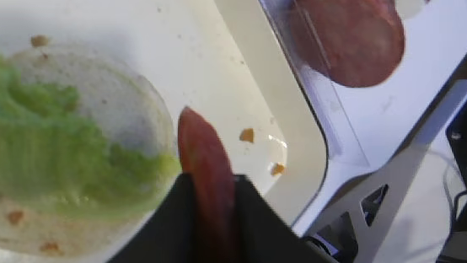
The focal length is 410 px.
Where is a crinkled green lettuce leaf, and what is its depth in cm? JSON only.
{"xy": [18, 134], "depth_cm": 14.1}
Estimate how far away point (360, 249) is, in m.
0.504
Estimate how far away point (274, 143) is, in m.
0.256
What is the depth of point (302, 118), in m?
0.243
